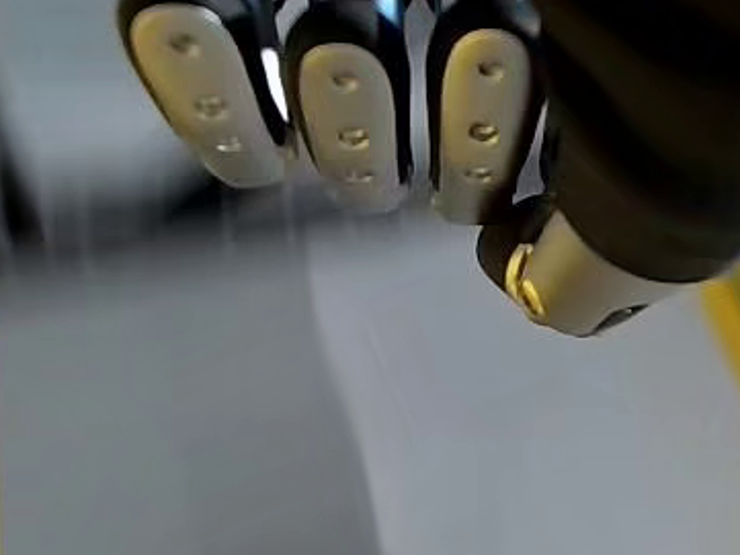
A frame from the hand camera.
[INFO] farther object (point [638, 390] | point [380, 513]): Point [638, 390]
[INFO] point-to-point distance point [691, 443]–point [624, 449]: 119mm
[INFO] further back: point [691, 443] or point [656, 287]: Point [691, 443]
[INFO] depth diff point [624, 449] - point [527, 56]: 753mm
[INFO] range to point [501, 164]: 95mm
